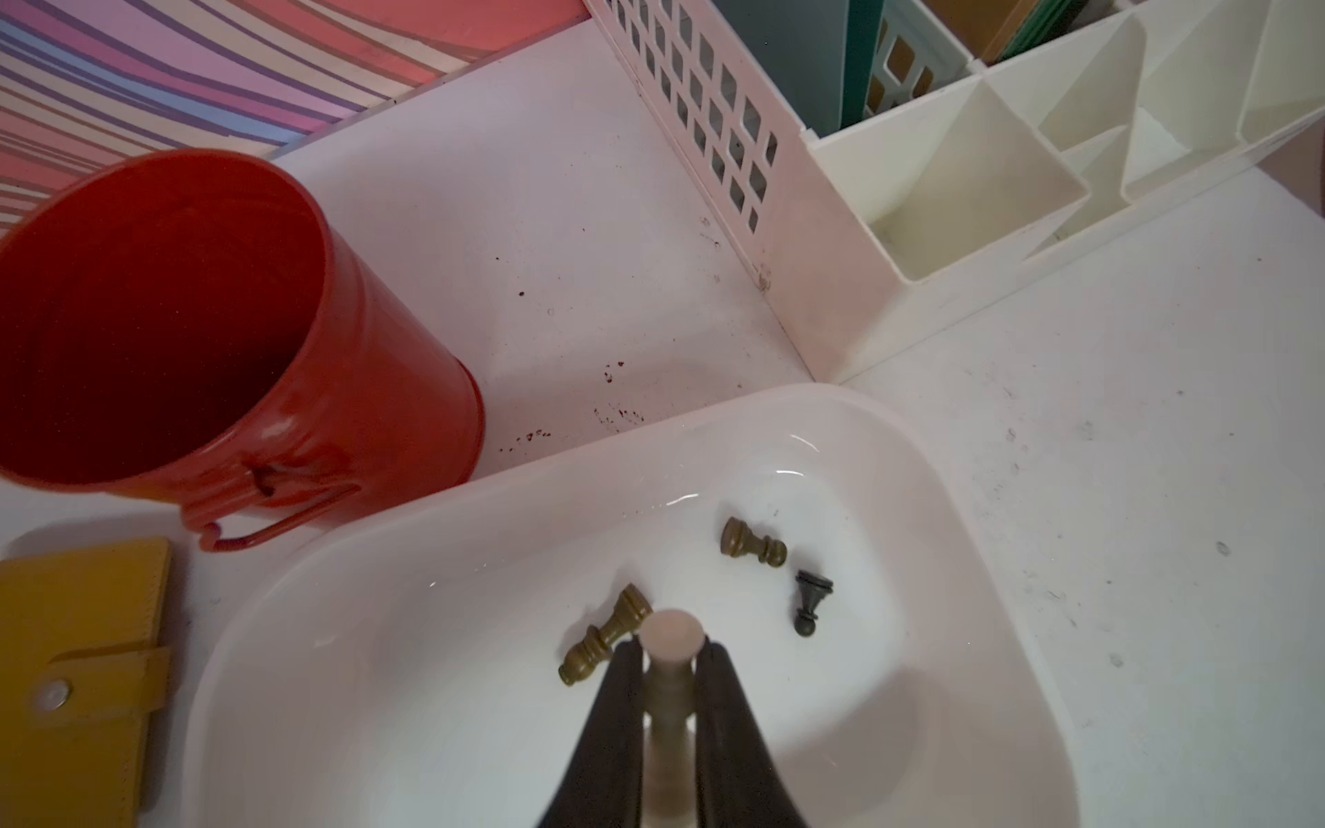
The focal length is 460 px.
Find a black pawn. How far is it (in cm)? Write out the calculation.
Location: (816, 588)
Edge pixels: (795, 630), (817, 575)
Size in pixels = sqrt((817 - 795)**2 + (630 - 575)**2) = 59 px
Physical size ~ 2.4 cm
Depth = focal length * physical size / size in pixels = 460 * 2.4 / 59 = 18.7 cm
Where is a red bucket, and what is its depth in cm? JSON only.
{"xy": [333, 412], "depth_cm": 13.0}
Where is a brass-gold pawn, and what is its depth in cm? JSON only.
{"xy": [623, 613], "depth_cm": 19.3}
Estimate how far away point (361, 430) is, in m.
0.144
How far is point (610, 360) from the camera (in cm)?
24.1
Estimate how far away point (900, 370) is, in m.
0.240
